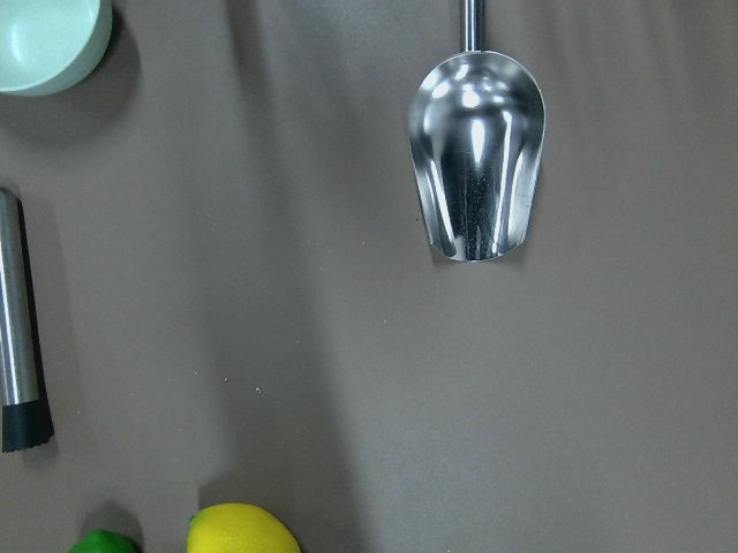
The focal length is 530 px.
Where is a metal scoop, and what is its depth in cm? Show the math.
Pixel: (477, 115)
Endpoints: (409, 130), (543, 130)
Span in the image = 543 − 409 = 134 px
Actual span ≈ 9.5 cm
Distance = focal length × actual span / span in the image = 530 × 9.5 / 134 = 37.6 cm
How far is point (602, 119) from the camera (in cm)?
41.0
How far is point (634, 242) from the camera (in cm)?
40.6
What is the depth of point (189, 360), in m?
0.424
